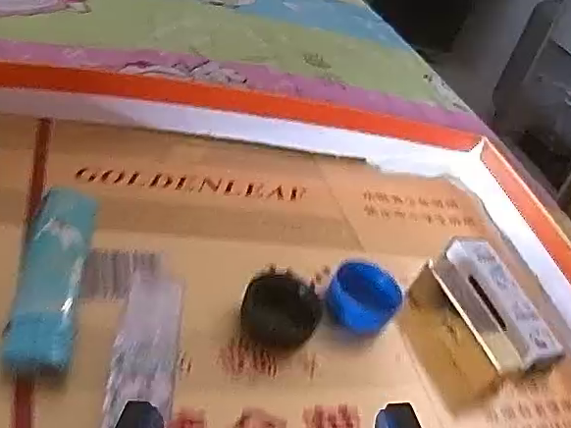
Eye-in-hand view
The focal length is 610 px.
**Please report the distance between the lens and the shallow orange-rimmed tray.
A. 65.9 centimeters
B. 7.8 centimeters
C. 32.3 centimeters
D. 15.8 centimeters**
C

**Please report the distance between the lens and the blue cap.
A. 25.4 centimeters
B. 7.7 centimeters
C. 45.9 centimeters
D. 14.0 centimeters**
A

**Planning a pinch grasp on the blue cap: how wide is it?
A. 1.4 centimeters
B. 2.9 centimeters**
B

